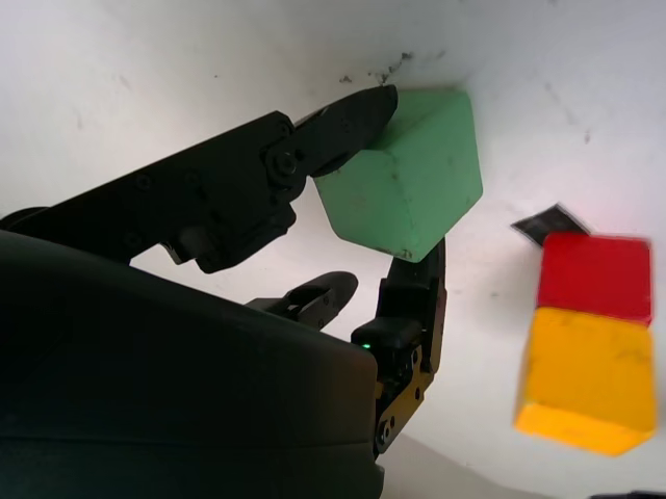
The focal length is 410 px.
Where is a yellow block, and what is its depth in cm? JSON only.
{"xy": [586, 395], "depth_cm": 16.6}
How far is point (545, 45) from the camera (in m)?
0.147
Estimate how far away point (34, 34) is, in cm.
24.6
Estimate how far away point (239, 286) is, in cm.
47.4
